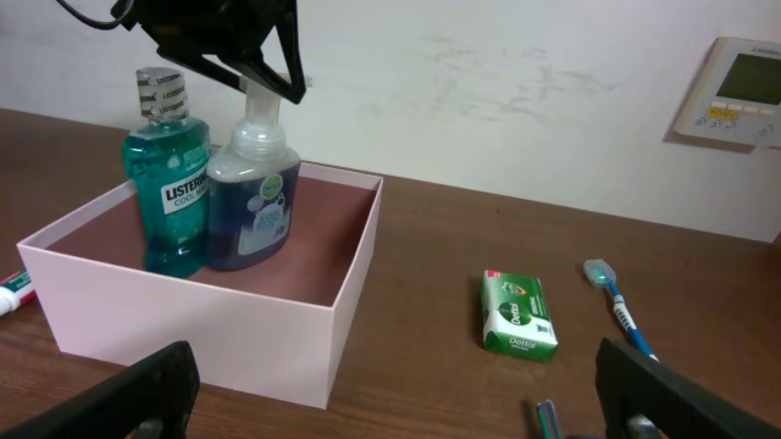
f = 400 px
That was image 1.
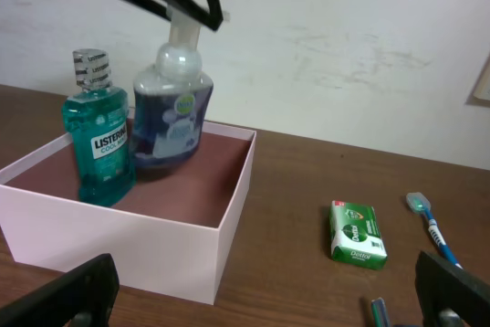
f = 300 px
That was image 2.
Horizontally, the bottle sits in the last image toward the left.
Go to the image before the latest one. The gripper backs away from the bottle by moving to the right.
